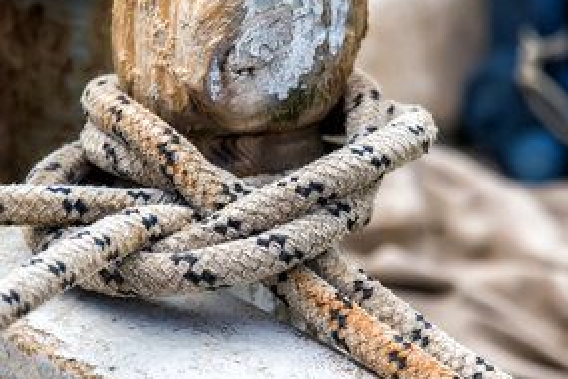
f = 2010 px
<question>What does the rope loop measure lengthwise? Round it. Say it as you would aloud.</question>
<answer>Eighteen centimetres</answer>
